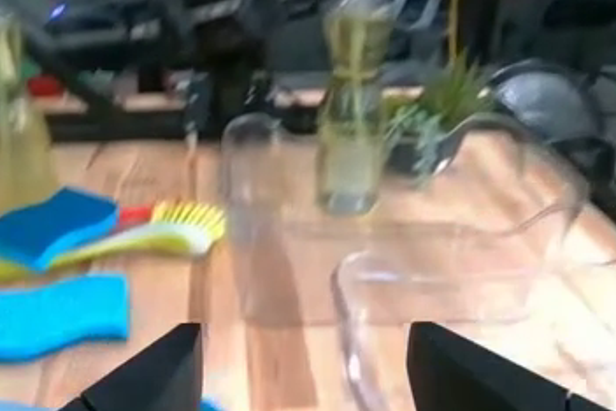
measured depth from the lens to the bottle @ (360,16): 0.47 meters
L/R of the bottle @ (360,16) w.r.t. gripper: Right
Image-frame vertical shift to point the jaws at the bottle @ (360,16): Up
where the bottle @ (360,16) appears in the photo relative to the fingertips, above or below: Above
